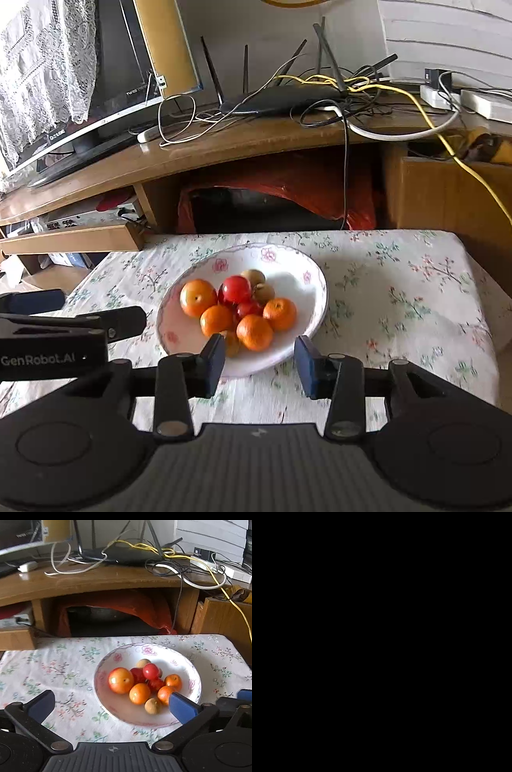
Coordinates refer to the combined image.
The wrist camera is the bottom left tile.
Measured across, the fruit near (144, 684) comes to 1.4 inches.
The direct distance between the fruit near (144, 684) and the tablecloth near (38, 672) works out to 8.2 inches.
Looking at the tablecloth near (38, 672) and the fruit near (144, 684), the one further back is the tablecloth.
